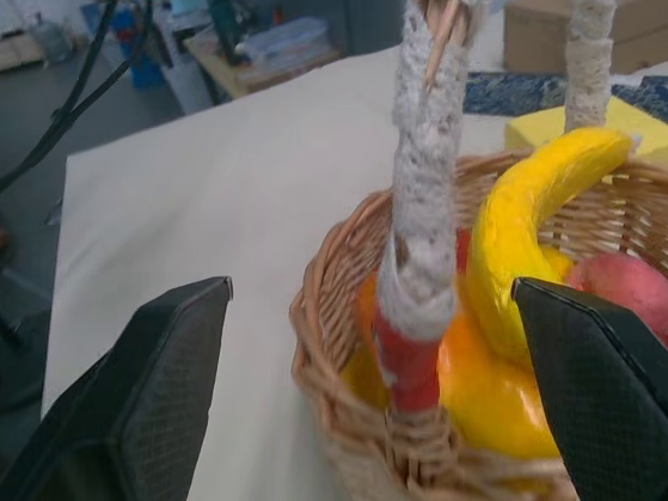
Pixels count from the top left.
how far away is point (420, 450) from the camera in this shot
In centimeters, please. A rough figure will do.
12 cm.

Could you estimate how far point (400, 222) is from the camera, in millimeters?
98 mm.

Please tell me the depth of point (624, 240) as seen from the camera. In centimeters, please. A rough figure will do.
26 cm.

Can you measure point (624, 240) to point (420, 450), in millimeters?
206 mm.

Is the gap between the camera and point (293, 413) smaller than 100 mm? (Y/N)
N.

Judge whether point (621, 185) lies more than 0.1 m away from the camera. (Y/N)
Y.

